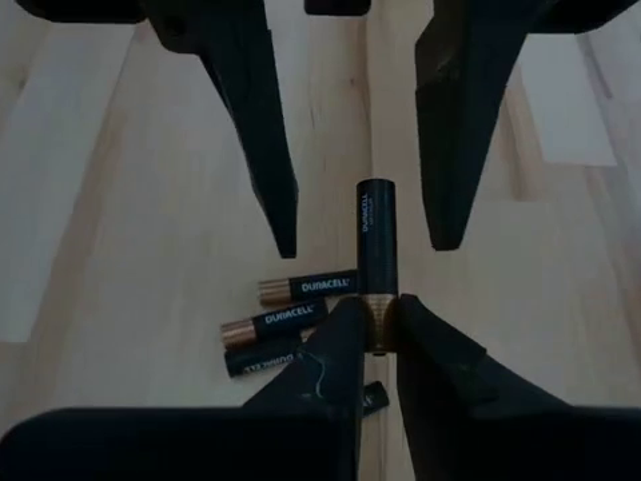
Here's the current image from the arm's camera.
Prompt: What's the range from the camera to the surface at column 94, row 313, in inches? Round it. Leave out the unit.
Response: 7

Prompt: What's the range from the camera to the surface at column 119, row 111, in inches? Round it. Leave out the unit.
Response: 9

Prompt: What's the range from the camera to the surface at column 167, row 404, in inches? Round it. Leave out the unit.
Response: 6

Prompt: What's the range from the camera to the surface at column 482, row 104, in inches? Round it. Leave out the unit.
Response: 4

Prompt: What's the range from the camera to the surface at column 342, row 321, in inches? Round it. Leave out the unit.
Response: 4

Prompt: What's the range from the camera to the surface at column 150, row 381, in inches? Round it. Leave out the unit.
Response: 7

